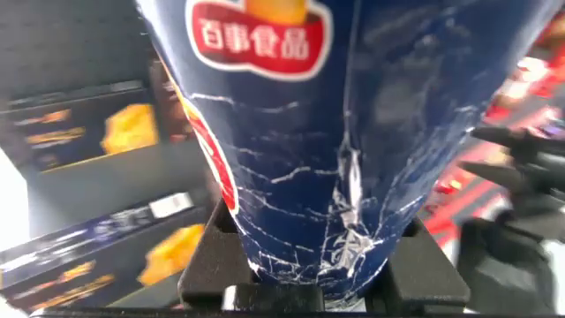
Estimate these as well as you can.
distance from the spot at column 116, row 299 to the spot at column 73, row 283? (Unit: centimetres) Straight-line distance, the spot at column 116, row 299 to the spot at column 73, row 283: 5.2 cm.
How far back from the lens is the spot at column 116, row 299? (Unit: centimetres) The spot at column 116, row 299 has a depth from the camera of 30.0 cm.
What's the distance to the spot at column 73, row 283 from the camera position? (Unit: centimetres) In this image, the depth of the spot at column 73, row 283 is roughly 26.3 cm.
